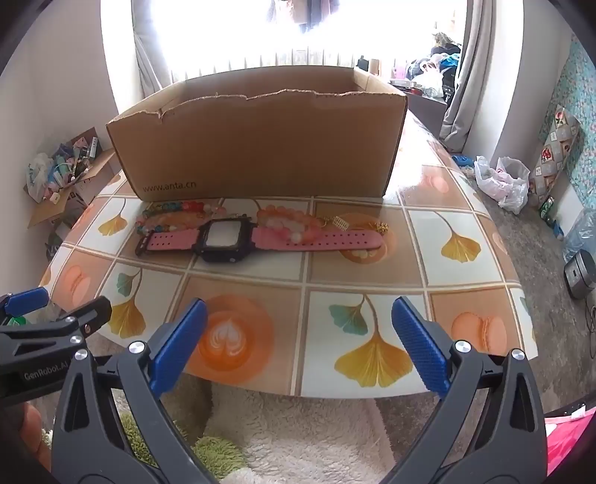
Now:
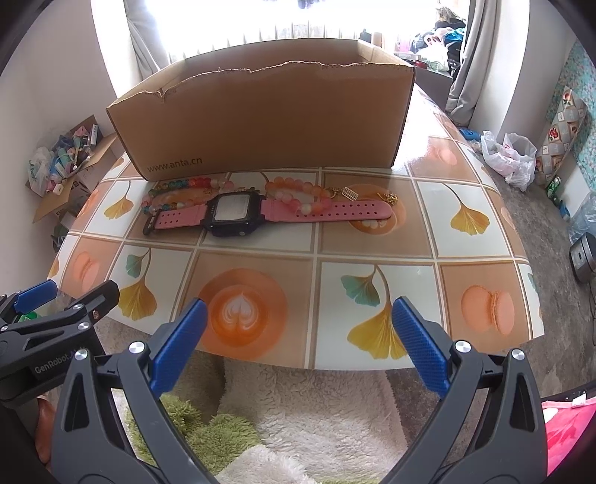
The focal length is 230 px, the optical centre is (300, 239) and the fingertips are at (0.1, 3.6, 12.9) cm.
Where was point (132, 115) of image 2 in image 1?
[131, 134]
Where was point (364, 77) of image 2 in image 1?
[357, 106]
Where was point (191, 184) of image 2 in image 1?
[185, 208]
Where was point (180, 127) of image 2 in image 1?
[176, 150]
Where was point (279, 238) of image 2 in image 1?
[268, 266]
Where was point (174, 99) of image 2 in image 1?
[172, 121]
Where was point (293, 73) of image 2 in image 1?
[288, 101]
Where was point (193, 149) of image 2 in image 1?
[188, 172]
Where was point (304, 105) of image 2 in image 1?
[298, 134]
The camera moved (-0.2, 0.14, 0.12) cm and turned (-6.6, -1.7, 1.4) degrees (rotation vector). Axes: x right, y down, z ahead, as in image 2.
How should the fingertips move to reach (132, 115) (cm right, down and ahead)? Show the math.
Match in image 1: (131, 134)
Lens distortion: too large to triangulate
Depth ≈ 13.6 cm
Right of the camera ≈ -14.5 cm
Down from the camera ≈ -10.6 cm
From the fingertips = (right, down, depth) − fingertips = (-14.5, -10.6, 13.6) − (0.1, 3.6, 12.9) = (-14.6, -14.2, 0.7) cm
Between the fingers? no
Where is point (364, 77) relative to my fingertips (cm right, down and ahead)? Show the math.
Match in image 1: (357, 106)
Lens distortion: too large to triangulate
Depth ≈ 12.8 cm
Right of the camera ≈ 4.4 cm
Down from the camera ≈ -11.4 cm
From the fingertips = (right, down, depth) − fingertips = (4.4, -11.4, 12.8) − (0.1, 3.6, 12.9) = (4.3, -15.0, -0.1) cm
Between the fingers? no
